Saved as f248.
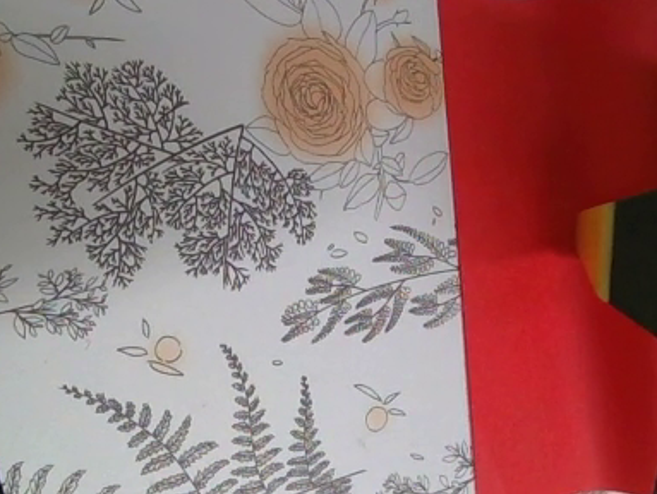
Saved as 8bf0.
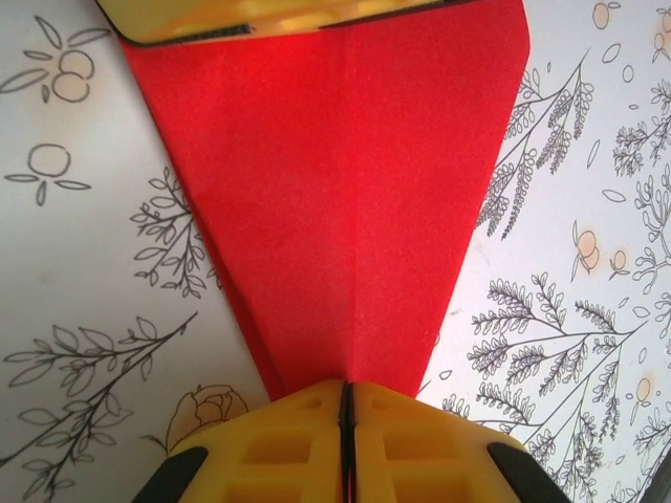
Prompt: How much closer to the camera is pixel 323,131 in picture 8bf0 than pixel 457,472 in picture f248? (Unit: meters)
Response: 0.142 m.

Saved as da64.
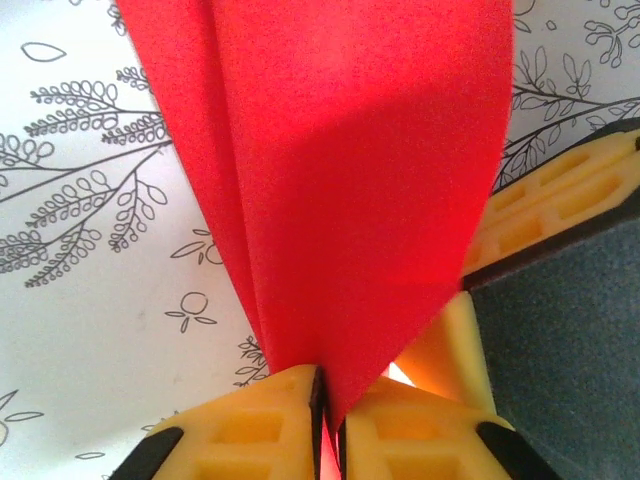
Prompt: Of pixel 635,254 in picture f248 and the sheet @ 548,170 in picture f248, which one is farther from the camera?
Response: The sheet @ 548,170 in picture f248.

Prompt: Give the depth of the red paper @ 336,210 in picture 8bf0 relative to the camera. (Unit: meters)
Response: ~0.091 m.

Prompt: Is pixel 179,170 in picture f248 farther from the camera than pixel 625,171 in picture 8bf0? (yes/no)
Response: Yes.

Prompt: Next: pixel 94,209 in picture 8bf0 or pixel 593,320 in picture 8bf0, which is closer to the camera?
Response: Pixel 94,209 in picture 8bf0.

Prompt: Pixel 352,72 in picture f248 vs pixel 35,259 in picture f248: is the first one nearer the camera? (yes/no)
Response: No.

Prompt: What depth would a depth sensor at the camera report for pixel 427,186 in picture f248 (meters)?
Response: ~0.235 m.

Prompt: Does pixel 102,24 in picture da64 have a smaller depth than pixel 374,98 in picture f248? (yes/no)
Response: Yes.

